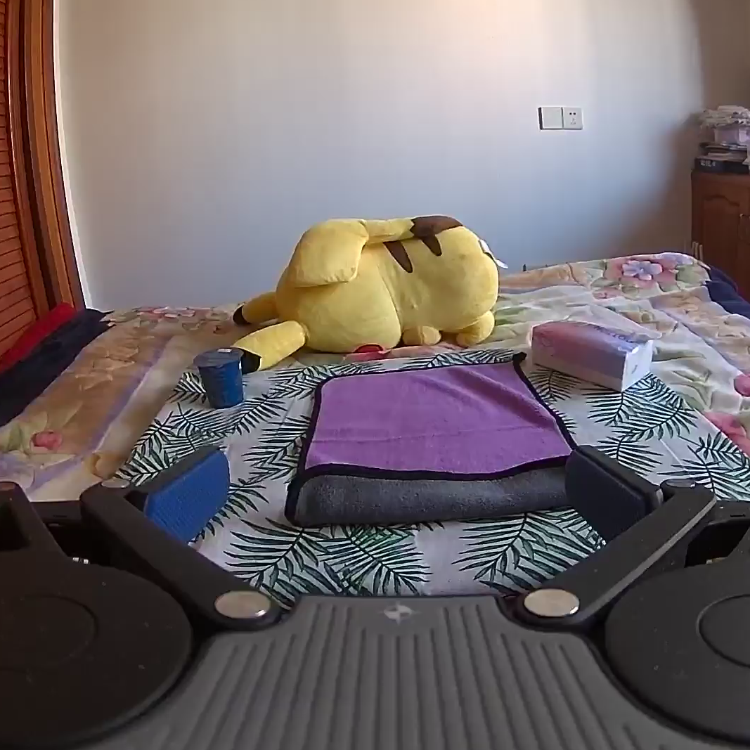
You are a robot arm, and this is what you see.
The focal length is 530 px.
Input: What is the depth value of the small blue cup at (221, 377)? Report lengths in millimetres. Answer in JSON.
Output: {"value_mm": 659}
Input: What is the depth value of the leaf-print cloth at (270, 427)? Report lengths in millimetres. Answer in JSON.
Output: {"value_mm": 619}
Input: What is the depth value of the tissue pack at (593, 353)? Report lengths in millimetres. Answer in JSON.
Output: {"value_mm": 659}
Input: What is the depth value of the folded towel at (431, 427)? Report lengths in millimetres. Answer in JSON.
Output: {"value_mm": 590}
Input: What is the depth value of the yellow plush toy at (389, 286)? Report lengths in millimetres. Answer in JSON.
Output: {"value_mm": 884}
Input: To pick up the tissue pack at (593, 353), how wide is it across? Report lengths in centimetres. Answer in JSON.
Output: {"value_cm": 7.7}
